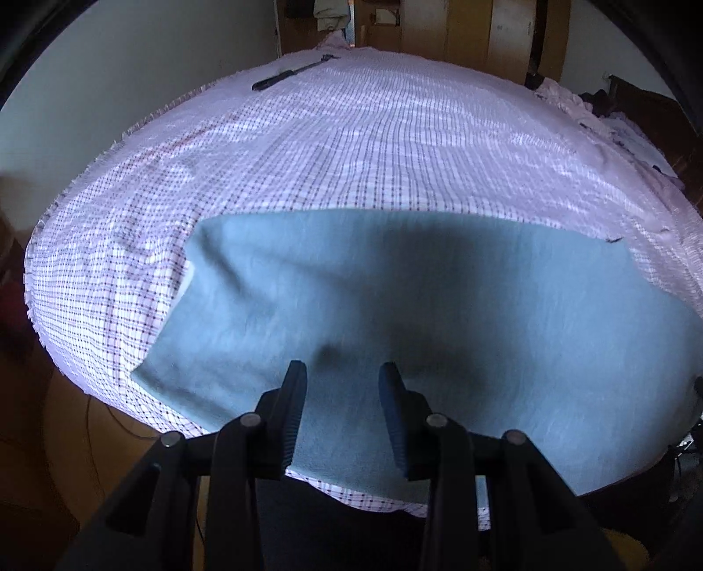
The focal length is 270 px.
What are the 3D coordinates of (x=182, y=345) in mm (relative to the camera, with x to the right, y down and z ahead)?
(-96, 28, 142)

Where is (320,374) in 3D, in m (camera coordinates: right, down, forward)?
(-0.010, 0.039, 0.136)

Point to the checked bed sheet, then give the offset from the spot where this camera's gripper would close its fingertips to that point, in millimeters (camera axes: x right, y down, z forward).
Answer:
(351, 145), offset (11, -189, 108)

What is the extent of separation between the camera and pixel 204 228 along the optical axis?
0.161 meters

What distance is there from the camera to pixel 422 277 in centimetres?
14.7

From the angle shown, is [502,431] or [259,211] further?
[259,211]

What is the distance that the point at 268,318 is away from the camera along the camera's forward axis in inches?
5.97

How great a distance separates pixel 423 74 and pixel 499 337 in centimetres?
74.0

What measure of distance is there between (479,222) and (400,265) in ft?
0.208

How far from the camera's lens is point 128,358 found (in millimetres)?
157

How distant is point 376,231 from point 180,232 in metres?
0.148

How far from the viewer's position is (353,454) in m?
0.117

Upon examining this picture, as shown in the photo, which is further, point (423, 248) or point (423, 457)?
point (423, 248)

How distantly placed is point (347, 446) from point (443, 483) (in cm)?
7.5

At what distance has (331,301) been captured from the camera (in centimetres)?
15.0

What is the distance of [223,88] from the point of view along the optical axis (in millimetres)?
456

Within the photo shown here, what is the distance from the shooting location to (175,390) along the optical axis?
0.419 ft

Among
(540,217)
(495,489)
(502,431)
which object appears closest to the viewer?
(495,489)
